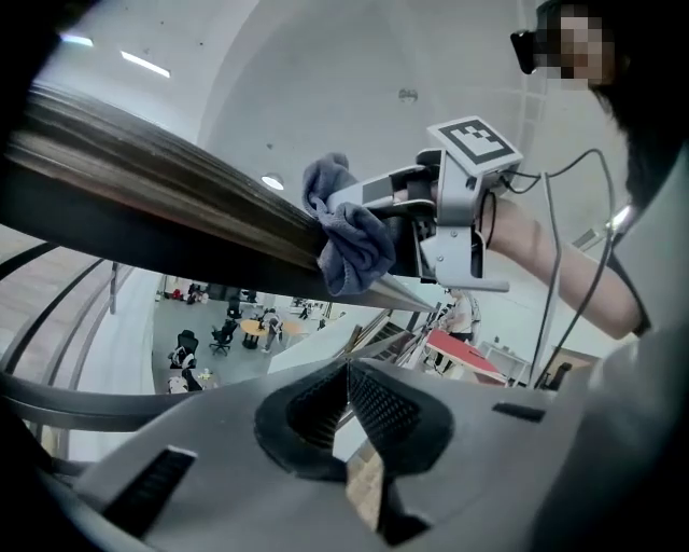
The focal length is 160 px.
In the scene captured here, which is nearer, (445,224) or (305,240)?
(445,224)

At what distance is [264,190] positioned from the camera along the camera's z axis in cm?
12.4

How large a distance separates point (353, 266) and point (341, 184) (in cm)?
9.0

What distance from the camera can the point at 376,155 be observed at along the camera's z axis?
3216 millimetres

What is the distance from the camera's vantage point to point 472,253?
12.5cm

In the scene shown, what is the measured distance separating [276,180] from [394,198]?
13.052 feet

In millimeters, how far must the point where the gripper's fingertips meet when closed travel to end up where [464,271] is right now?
105

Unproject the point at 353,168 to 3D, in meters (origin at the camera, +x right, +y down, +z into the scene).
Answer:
(0.167, -2.846, 3.875)

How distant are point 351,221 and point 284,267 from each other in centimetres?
8.5

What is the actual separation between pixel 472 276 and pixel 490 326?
5.944 meters

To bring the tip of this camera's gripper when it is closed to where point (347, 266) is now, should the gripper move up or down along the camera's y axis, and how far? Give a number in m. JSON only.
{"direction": "up", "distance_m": 0.063}

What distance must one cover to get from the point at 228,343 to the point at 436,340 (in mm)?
5372

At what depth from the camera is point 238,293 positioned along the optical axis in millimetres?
7477

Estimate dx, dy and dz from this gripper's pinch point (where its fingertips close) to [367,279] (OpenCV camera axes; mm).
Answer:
(14, -49, 67)

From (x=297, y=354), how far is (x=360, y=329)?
1977 mm

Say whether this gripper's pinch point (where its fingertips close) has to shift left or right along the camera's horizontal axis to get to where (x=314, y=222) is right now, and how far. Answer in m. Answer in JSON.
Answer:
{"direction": "left", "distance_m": 0.043}

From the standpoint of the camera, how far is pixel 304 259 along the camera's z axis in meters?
0.176

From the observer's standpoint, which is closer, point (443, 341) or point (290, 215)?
point (290, 215)

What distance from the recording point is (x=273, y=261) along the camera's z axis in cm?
15.5

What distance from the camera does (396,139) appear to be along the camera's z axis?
2619 mm

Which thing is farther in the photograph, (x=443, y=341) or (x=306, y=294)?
(x=443, y=341)

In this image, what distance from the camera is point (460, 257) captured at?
11.9 centimetres

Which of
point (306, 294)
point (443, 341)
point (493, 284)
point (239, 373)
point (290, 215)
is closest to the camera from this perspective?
point (493, 284)

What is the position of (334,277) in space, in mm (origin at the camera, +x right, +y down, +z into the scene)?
(-14, 2, 178)

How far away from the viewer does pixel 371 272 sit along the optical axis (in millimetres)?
172

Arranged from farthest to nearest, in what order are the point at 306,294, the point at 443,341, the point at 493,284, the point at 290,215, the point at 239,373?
the point at 239,373, the point at 443,341, the point at 306,294, the point at 290,215, the point at 493,284

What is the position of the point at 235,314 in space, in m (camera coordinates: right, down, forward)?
(-4.445, 1.536, 5.623)
